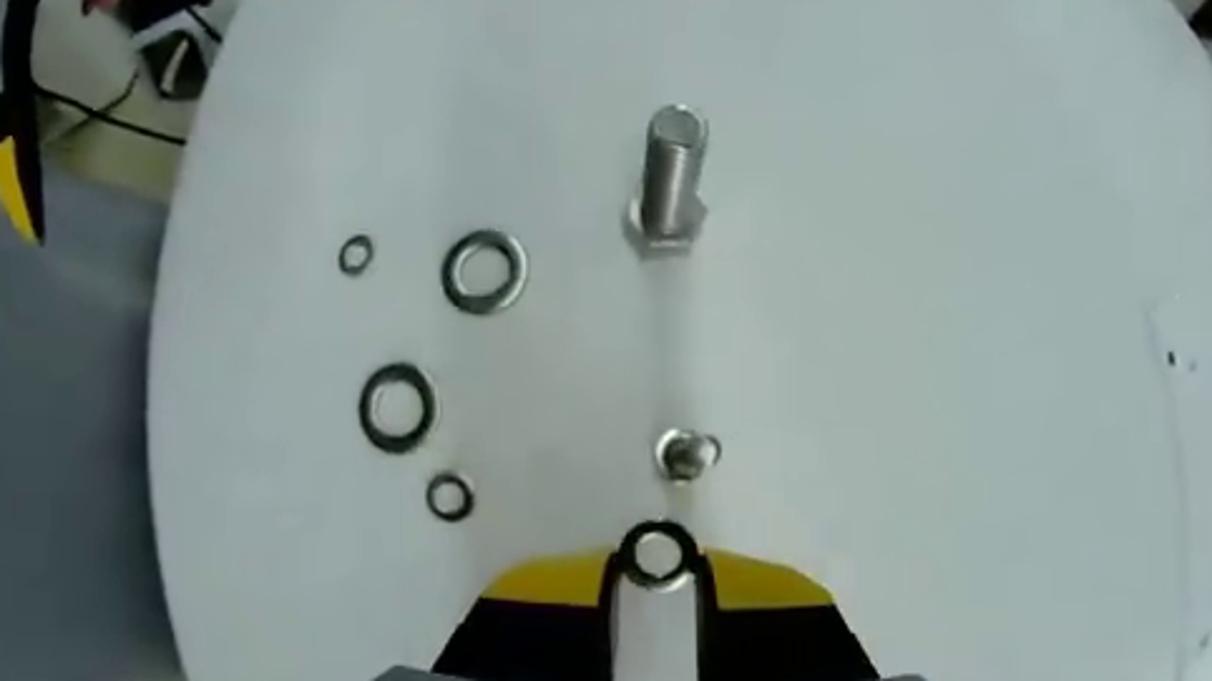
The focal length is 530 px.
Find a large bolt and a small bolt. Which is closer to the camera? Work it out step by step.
Large bolt: at (672, 182), depth ≈ 16.8 cm
Small bolt: at (687, 451), depth ≈ 18.8 cm
Depths: 16.8 < 18.8
Closer: large bolt
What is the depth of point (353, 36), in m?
0.246
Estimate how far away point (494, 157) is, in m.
0.222
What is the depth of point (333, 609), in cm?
16.5
